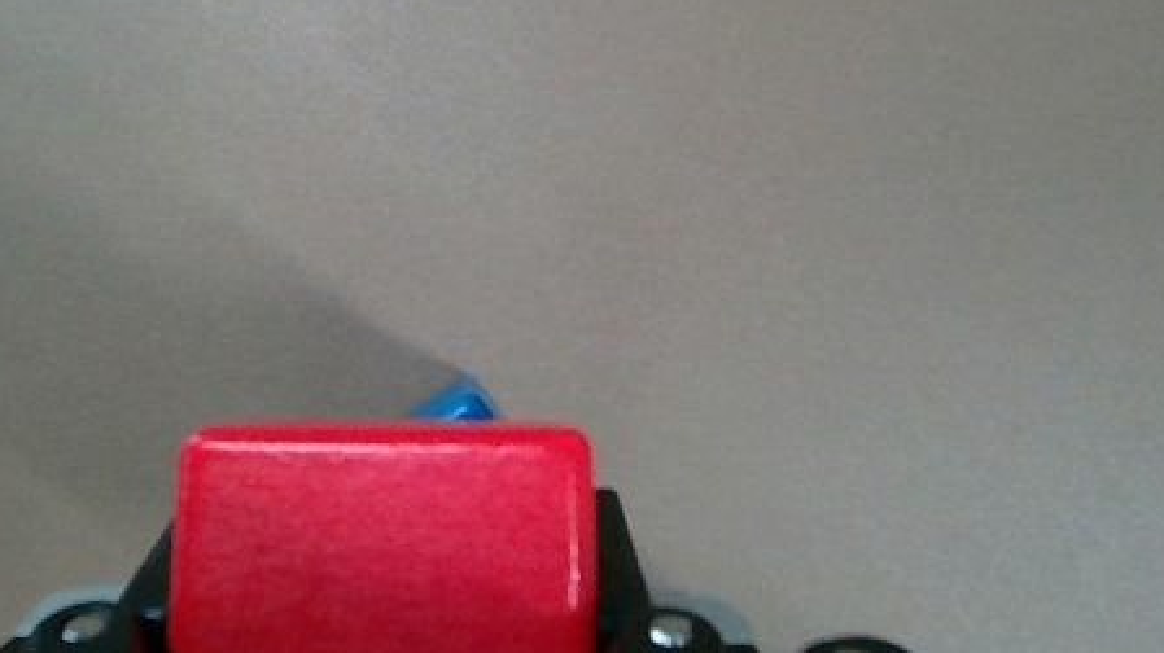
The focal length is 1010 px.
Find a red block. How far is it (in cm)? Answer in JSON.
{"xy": [382, 607], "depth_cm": 12.1}
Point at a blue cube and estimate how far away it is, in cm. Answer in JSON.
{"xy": [457, 402], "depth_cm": 21.1}
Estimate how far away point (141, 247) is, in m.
0.224
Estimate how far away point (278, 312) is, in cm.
22.2
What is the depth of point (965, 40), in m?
0.231
